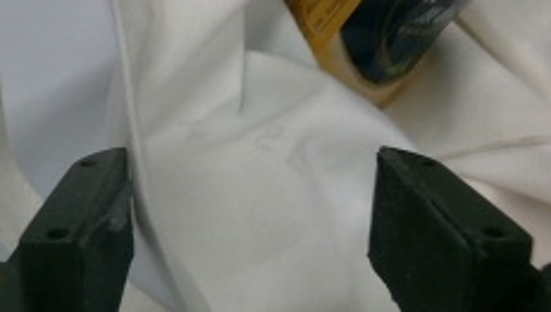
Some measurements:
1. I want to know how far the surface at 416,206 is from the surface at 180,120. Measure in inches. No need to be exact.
About 3 in
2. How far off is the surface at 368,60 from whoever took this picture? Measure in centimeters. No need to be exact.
About 19 cm
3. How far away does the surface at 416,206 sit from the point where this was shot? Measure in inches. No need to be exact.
About 3 in
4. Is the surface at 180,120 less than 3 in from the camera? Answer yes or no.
No
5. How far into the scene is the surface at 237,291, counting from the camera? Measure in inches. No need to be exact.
About 5 in
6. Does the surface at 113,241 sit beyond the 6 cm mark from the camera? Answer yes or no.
Yes
